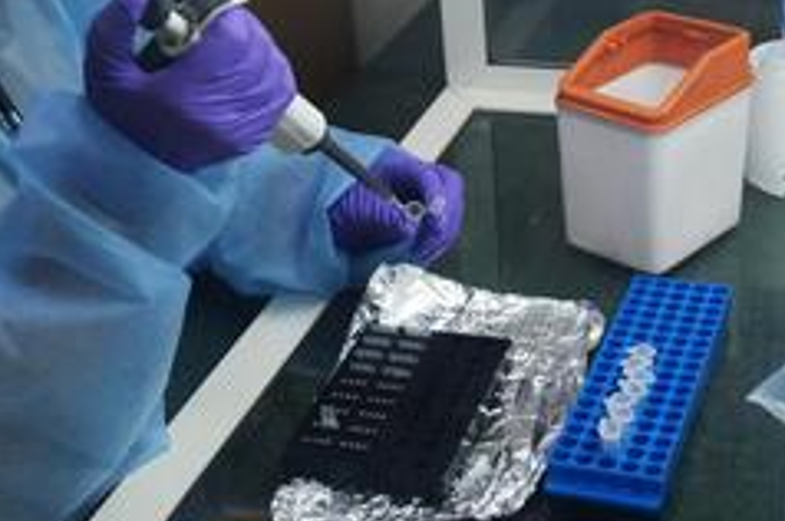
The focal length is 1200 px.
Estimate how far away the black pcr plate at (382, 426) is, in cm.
89.5
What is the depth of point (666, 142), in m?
1.082
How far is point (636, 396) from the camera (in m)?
0.890
